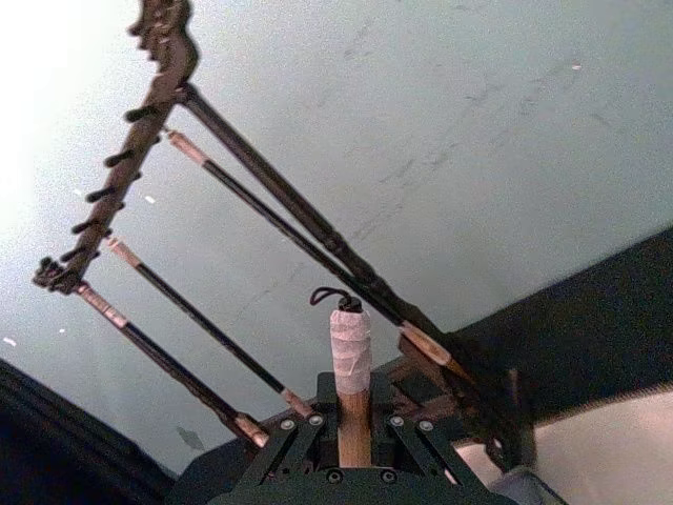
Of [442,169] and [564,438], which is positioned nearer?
[564,438]

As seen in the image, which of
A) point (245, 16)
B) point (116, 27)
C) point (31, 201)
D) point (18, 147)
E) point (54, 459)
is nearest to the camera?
point (245, 16)

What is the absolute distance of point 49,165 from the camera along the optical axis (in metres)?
0.53

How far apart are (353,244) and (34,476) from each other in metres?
0.90

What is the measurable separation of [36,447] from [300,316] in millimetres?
772

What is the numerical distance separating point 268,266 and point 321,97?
22.1cm

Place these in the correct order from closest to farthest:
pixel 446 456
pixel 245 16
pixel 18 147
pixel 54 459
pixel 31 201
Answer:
pixel 446 456 < pixel 245 16 < pixel 18 147 < pixel 31 201 < pixel 54 459

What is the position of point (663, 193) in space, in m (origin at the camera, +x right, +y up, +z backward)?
(0.265, 0.048, -0.331)

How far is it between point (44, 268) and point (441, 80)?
39.5 cm

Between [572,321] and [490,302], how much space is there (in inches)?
3.85

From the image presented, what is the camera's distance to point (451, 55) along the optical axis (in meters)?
0.32

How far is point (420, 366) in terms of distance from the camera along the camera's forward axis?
28.3 cm

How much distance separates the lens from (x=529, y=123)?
1.094 feet

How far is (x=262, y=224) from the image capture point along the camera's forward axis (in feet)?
1.57

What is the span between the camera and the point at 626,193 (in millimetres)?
339

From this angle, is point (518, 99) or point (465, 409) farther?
point (518, 99)

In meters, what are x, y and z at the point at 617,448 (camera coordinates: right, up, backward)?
(0.169, -0.116, -0.244)

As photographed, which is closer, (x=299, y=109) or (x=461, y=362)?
(x=461, y=362)

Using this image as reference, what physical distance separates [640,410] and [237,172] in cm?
39.7

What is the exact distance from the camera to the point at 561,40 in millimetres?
297

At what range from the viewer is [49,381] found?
913 mm

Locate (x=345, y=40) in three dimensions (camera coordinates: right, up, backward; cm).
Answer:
(0.9, 17.6, -34.0)

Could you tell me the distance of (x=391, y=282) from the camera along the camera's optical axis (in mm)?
466
